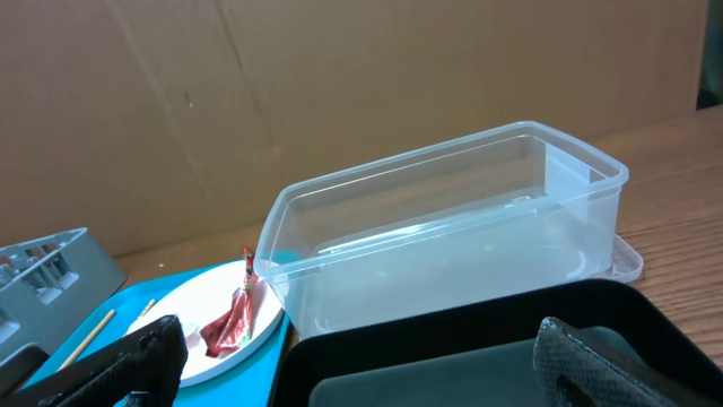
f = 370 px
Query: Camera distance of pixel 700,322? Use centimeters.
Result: Roughly 26 cm.
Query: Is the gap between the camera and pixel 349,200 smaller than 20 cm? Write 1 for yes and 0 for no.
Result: 0
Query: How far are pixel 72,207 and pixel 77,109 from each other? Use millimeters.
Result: Roughly 190 mm.
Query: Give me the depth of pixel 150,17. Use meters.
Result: Roughly 0.52 m.
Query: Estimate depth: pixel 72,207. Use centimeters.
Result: Roughly 66 cm.
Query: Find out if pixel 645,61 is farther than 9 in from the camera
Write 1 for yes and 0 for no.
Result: 1
